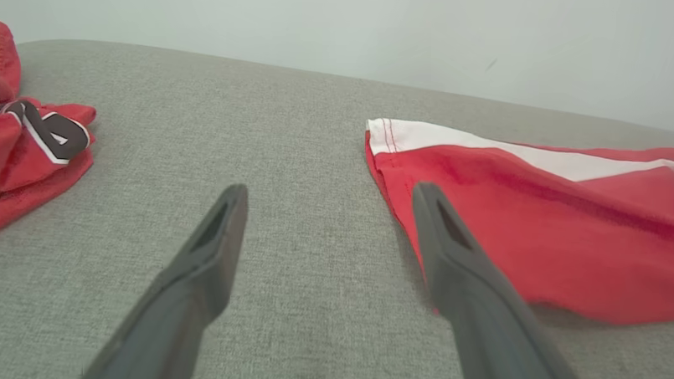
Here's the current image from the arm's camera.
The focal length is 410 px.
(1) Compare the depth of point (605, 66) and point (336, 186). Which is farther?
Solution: That would be point (605, 66).
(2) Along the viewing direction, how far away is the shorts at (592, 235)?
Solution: The shorts at (592, 235) sits about 247 millimetres away.
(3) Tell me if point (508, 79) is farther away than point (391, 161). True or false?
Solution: true
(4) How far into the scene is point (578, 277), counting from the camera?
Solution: Approximately 217 millimetres.
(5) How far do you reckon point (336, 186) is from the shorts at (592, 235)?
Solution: Somewhere around 160 millimetres.
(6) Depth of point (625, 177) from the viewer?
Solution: Its depth is about 302 millimetres.
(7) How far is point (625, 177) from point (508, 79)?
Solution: Looks like 373 millimetres.
